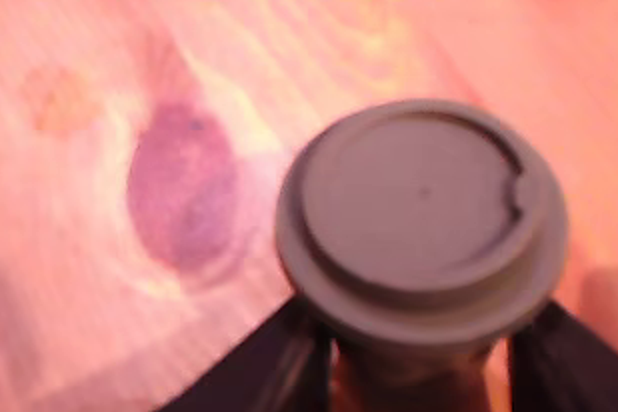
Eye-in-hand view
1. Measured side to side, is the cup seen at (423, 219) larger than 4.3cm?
Nope.
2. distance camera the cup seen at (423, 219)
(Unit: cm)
Approx. 10.3cm.
